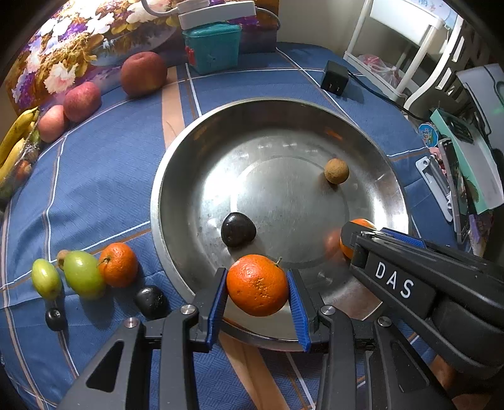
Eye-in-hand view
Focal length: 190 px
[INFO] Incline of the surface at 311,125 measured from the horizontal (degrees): 53 deg
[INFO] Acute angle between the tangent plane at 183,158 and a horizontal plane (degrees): 56 deg
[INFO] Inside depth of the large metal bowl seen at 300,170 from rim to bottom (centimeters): 2.9 centimeters
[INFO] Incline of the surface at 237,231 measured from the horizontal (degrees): 17 deg
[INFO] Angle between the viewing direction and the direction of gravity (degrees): 24 deg
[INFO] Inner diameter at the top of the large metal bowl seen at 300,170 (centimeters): 21.1 centimeters
